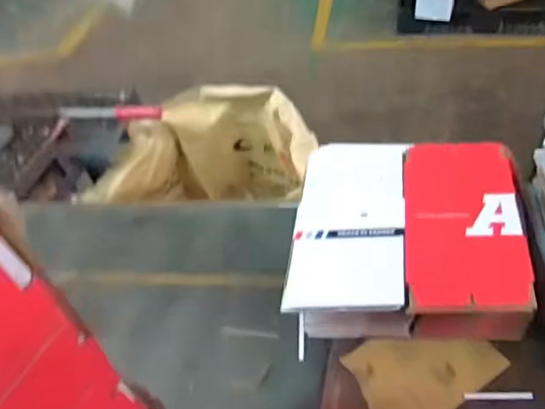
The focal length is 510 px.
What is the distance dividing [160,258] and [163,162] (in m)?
0.567

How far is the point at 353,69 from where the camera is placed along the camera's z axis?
2.376 meters

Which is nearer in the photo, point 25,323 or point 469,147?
point 25,323

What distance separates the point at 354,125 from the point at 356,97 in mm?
140

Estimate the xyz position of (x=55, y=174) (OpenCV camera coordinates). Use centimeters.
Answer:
(-53.8, -7.2, 141.5)

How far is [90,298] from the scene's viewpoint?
39.31 inches

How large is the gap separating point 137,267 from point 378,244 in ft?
1.729

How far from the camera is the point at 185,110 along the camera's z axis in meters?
1.507

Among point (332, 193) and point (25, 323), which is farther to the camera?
point (332, 193)

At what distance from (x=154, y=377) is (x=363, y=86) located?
190.5 cm

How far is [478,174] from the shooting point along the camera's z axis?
79.0 centimetres

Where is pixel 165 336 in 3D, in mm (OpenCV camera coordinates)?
(-172, 218, 869)

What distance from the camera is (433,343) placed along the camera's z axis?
74.8cm

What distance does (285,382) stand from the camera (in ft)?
2.493

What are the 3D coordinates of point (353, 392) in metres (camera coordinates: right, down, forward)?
(0.118, 0.273, 0.720)

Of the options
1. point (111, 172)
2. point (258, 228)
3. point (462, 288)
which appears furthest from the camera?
point (111, 172)

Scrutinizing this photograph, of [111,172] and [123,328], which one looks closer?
[123,328]

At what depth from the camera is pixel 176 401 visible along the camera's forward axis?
77.5 cm

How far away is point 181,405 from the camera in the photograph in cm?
77.0

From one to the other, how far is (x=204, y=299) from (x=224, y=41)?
2.053 meters

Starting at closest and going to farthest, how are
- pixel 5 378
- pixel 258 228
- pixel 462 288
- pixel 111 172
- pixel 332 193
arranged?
pixel 5 378 → pixel 462 288 → pixel 332 193 → pixel 258 228 → pixel 111 172

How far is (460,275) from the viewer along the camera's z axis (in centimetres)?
69.9

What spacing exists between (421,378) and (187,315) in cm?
40.9
